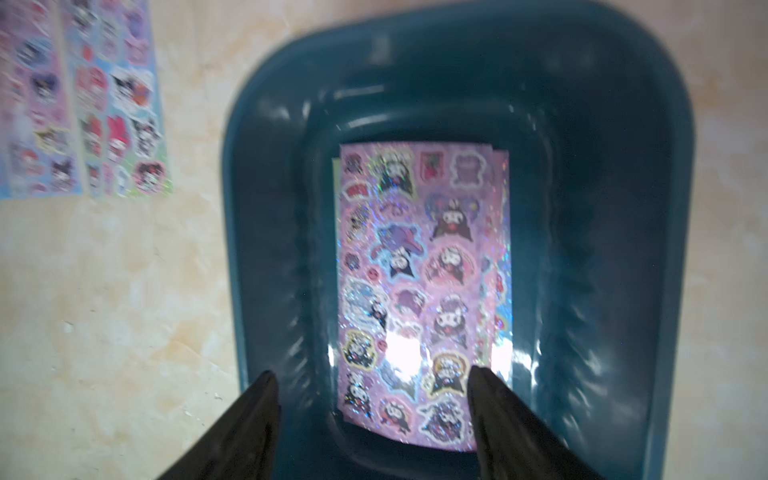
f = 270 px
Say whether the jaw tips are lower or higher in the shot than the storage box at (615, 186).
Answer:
lower
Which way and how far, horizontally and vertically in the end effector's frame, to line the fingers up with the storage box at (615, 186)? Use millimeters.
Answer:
87 mm to the right and 58 mm up
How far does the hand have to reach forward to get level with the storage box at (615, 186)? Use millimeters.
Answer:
32 mm
